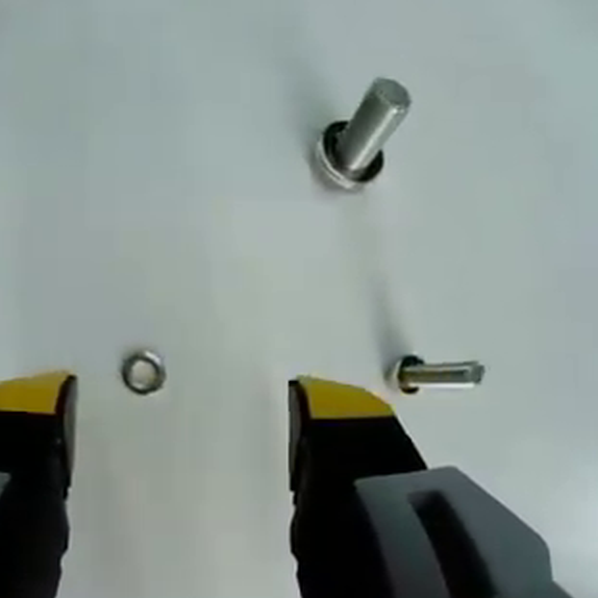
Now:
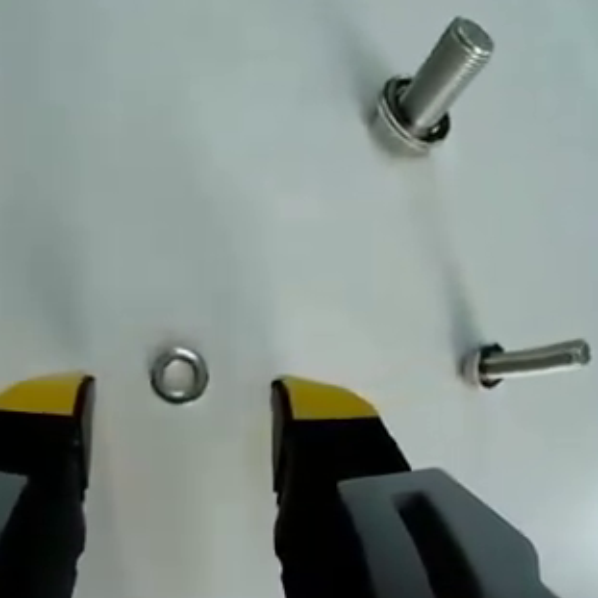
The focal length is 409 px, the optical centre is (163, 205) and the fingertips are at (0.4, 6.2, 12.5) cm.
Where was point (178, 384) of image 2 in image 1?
[142, 378]
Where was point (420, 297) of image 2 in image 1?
[348, 314]
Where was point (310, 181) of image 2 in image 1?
[254, 217]
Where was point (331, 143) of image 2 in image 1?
[274, 183]
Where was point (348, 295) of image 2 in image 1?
[285, 312]
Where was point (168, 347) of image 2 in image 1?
[138, 350]
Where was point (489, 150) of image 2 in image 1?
[431, 178]
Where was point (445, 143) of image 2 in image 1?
[379, 179]
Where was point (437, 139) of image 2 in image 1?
[369, 178]
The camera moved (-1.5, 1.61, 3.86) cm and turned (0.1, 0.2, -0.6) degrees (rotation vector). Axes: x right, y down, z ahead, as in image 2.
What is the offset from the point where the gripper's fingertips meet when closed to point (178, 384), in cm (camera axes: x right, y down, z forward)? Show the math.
In image 1: (142, 378)
Lens distortion: too large to triangulate
Depth by eye ~ 12.7 cm
Right of the camera ~ 0.5 cm
Down from the camera ~ 6.0 cm
Offset = (right, down, depth) - fingertips = (0.5, 6.0, 12.7) - (0.4, 6.2, 12.5) = (0.1, -0.2, 0.2) cm
Between the fingers? yes
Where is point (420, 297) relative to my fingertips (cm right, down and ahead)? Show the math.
In image 1: (348, 314)
Lens distortion: too large to triangulate
Depth by eye ~ 13.4 cm
Right of the camera ~ 10.0 cm
Down from the camera ~ 3.6 cm
Offset = (right, down, depth) - fingertips = (10.0, 3.6, 13.4) - (0.4, 6.2, 12.5) = (9.6, -2.6, 0.9) cm
Between the fingers? no
